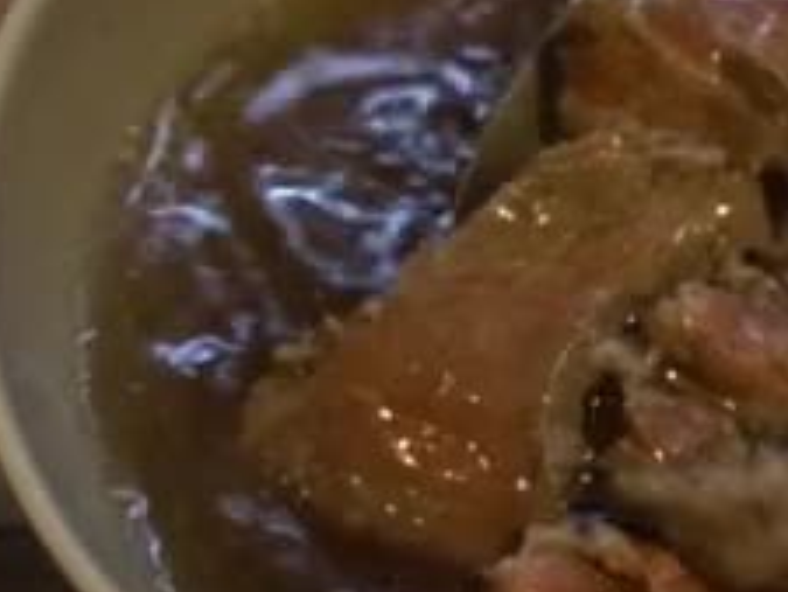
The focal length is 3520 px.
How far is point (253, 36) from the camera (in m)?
0.371
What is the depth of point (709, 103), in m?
0.355
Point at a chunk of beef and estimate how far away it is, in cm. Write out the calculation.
Location: (495, 348)
Edge pixels: (306, 509), (712, 152)
Apparent size = √((712 − 306)² + (509 − 152)²) = 541 px
Physical size ≈ 5.2 cm
Depth = focal length × physical size / apparent size = 3520 × 5.2 / 541 = 33.8 cm
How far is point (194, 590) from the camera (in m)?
0.328
